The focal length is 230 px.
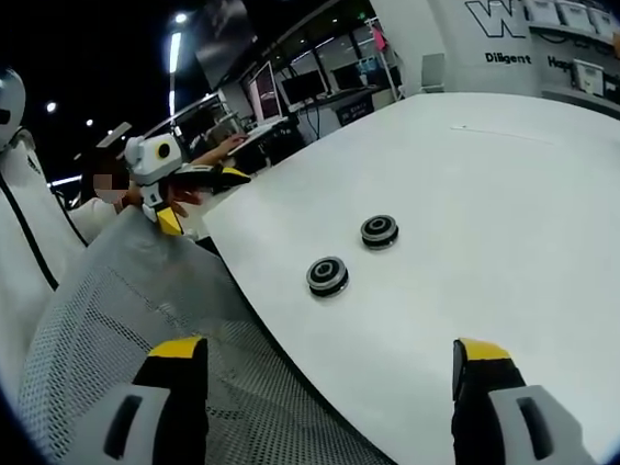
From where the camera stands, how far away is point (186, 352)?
0.273 ft

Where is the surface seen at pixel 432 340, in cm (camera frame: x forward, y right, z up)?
(14.8, 9.4, -8.4)

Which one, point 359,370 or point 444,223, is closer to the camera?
point 359,370

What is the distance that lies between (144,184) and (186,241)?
0.399 feet

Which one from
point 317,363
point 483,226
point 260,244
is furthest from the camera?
point 260,244

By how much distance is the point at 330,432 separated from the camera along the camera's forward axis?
0.131 meters

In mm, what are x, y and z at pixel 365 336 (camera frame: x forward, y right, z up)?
(178, 46, -88)

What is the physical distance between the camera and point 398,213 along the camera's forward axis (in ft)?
0.945

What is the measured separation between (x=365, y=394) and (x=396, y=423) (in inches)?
1.37

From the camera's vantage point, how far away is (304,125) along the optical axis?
2.268 meters

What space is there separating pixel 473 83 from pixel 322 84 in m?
1.917

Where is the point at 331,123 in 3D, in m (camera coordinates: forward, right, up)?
(2.142, 0.211, 1.094)

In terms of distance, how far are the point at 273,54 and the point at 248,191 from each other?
5.219m

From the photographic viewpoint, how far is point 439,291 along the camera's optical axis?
179 millimetres

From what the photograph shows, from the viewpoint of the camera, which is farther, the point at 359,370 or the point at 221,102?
the point at 221,102

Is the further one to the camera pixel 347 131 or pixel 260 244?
pixel 347 131

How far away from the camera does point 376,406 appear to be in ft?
0.415

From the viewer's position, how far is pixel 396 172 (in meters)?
0.376

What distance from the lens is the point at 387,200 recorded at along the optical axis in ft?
1.058

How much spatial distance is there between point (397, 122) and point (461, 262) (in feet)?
1.988

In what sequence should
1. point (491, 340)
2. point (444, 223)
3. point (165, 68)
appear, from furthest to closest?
point (165, 68), point (444, 223), point (491, 340)

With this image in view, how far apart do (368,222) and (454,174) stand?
0.177m

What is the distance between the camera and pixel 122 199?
0.294 metres
